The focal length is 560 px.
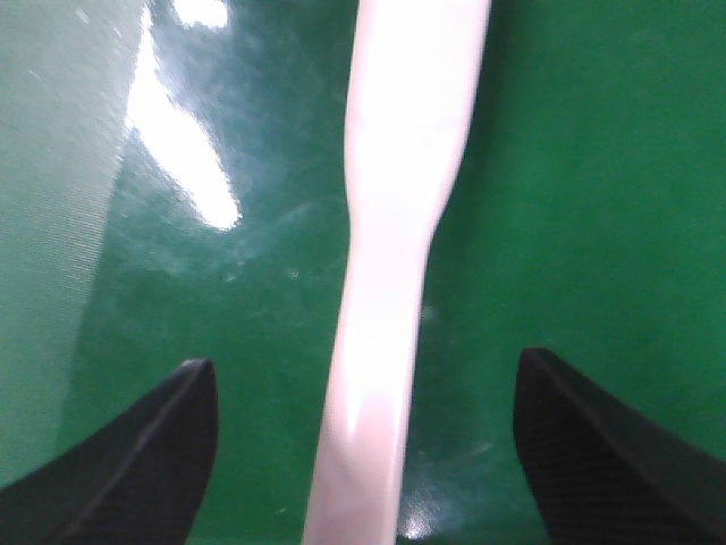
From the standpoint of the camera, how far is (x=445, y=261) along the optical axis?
0.232 m

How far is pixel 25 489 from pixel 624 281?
224 mm

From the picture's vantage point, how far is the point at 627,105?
0.231 meters

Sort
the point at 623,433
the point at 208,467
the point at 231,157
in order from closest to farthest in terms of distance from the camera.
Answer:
the point at 623,433, the point at 208,467, the point at 231,157

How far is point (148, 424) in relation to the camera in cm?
8.8

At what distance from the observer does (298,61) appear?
21.9 cm

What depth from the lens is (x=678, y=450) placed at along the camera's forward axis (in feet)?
0.262

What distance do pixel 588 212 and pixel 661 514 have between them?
18.1 centimetres

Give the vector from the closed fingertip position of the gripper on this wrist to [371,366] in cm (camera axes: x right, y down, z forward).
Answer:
(0.2, 0.2, 4.1)

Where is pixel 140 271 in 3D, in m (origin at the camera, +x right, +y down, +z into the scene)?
(-0.091, 0.007, 0.229)

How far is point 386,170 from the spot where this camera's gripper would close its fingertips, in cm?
7.6

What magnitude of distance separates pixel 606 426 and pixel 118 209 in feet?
0.653

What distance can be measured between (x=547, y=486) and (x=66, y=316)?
7.87 inches

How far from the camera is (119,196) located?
22.5cm

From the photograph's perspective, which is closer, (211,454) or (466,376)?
(211,454)

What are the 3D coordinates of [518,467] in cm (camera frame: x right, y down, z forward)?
(6.5, 9.1, 24.2)

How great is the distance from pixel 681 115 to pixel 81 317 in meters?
0.257

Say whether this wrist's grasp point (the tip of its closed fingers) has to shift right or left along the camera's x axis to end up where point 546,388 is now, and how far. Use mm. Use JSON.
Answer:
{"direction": "right", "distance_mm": 33}

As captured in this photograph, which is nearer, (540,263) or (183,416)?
(183,416)

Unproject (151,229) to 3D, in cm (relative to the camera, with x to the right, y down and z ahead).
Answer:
(-8.6, -1.0, 22.6)

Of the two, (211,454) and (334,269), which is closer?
(211,454)

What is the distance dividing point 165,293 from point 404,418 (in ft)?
0.387

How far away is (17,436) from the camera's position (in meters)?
0.233

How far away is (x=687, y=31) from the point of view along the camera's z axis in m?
0.229

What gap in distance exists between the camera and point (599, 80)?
231 millimetres

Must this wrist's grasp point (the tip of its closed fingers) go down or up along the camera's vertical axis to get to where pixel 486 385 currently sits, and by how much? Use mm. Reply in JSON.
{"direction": "down", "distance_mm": 25}

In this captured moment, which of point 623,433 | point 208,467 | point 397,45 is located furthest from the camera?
point 397,45
